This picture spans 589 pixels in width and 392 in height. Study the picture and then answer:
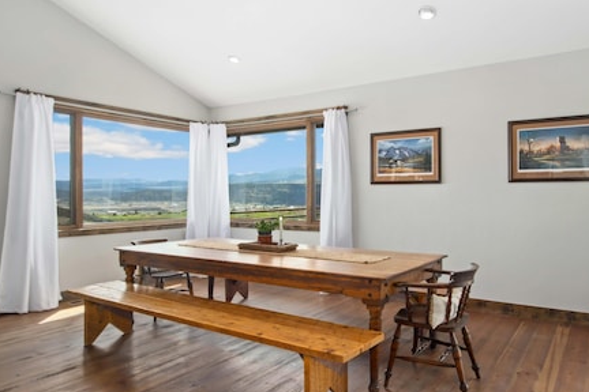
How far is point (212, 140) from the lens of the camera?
22.6ft

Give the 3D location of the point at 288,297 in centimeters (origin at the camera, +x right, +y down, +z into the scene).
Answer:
(-6, 123, 524)

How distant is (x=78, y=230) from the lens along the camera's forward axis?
18.1 feet

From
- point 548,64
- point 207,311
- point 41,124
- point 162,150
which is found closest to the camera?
point 207,311

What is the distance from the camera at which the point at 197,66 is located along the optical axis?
6.00m

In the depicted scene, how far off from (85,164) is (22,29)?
1.54m

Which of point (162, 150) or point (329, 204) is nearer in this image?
point (329, 204)

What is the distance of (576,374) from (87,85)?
5783 millimetres

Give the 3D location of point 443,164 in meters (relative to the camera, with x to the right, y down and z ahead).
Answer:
(1.67, -0.35, 4.75)

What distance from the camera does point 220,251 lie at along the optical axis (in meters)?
3.94

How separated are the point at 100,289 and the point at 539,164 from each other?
4.21 meters

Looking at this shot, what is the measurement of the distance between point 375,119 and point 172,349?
11.3 ft

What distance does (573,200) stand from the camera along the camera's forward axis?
390 centimetres

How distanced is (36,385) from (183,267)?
4.08 feet

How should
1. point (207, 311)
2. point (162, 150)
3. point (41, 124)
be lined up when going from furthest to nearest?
point (162, 150)
point (41, 124)
point (207, 311)

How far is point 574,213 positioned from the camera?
389 centimetres

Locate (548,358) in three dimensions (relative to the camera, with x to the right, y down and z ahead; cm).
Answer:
(189, 121, 300)

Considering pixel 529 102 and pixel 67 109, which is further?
pixel 67 109

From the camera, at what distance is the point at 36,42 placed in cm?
516

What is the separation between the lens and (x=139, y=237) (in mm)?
6172

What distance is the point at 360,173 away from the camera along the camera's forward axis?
17.9ft

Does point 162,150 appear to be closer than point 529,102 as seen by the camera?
No

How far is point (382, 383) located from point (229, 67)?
445cm
